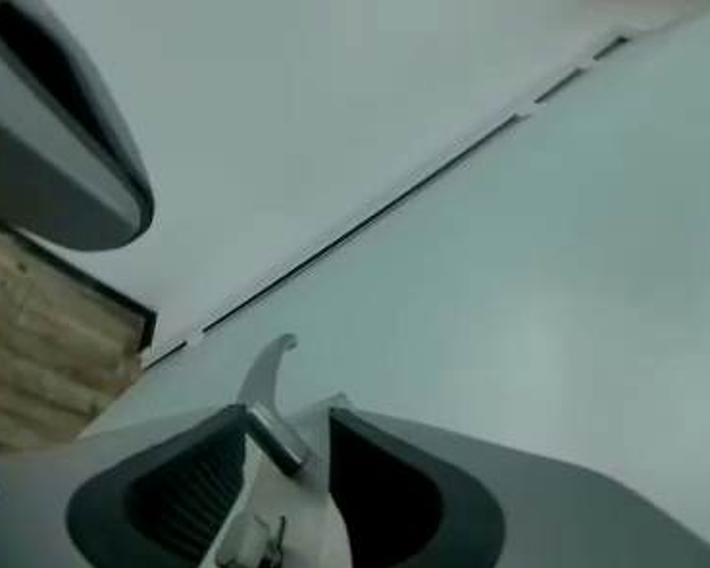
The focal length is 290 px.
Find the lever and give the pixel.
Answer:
(270, 407)

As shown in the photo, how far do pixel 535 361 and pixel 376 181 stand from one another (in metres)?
0.666

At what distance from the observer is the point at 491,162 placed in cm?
75.5

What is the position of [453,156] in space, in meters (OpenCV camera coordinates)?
(0.301, -0.369, 0.829)

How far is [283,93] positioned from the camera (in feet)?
2.176

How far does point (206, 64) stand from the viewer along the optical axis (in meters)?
0.549

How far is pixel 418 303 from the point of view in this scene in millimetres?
643

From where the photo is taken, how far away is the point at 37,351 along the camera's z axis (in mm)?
579

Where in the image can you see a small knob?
(245, 545)

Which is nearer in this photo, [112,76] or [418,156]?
[112,76]

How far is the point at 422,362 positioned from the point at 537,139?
0.674m

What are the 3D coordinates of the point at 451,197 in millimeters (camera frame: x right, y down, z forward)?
(258, -224, 757)

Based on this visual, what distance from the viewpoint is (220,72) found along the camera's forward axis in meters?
0.574

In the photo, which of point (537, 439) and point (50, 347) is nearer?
point (537, 439)

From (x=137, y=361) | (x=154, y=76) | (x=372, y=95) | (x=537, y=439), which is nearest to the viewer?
(x=537, y=439)

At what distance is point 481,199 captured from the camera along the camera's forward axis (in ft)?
2.314

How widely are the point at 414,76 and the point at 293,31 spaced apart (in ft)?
1.165

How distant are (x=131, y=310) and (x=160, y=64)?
0.979 meters

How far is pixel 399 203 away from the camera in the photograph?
83.9 centimetres
